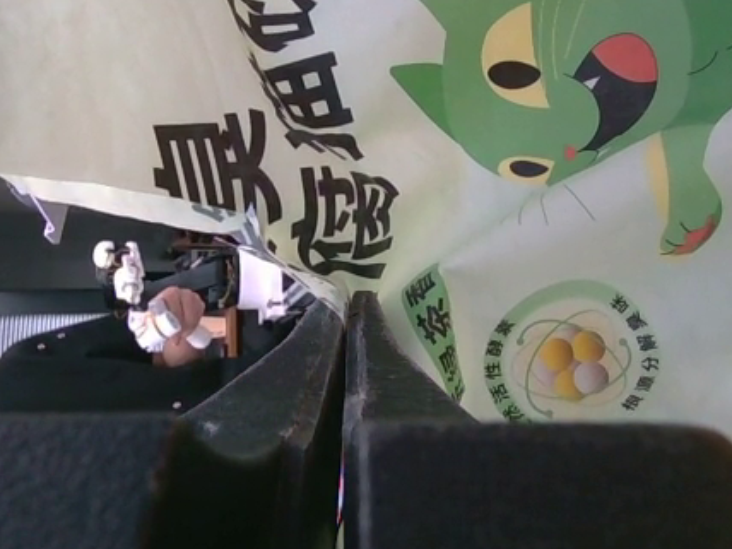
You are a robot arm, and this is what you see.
**Question:** depth check: the point at column 31, row 298 vs the point at column 700, row 127, which is farther
Tell me briefly.
**Answer:** the point at column 31, row 298

**Question:** distance from camera to the point at column 590, row 224? Tell me briefly.
**Answer:** Estimated at 6.1 in.

**Question:** How far away from the viewer does the point at column 631, row 12 sit? Answer in a sentence.
**Answer:** That's 6.3 in.

**Question:** How far into the scene is the point at column 401, row 28, counting from the camera? Answer in a sentence.
**Answer:** The depth is 6.0 in.

